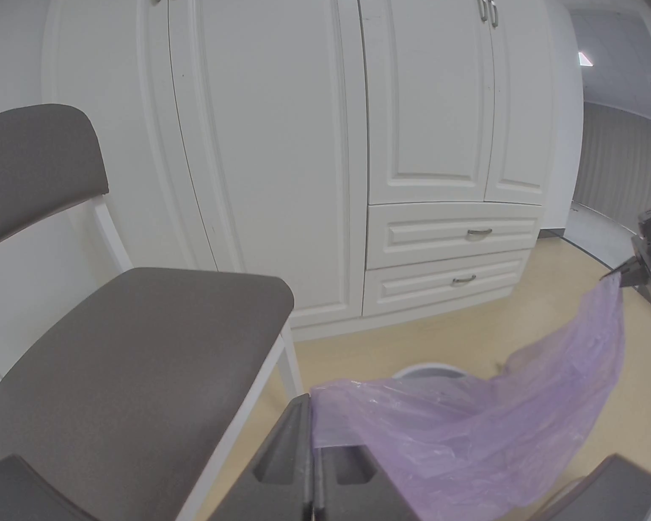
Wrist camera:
Q: How far does pixel x=437, y=152 lie from the point of view of this shot?
A: 51.0cm
Q: How far does pixel x=324, y=111 lie from the point of view of this shot?
A: 42.4cm
Q: How far does pixel x=199, y=313 lie from the point of view of this shot?
A: 20.8cm
Q: How far does pixel x=236, y=380 lie from the point of view of this shot?
A: 14.8cm
Q: How far does pixel x=300, y=215 lie from the point of view of this shot?
A: 52.0cm
Q: How far does pixel x=321, y=185 lie from the point of view of this shot?
A: 49.7cm
Q: Distance of pixel x=221, y=316 from the lens?
A: 20.4cm
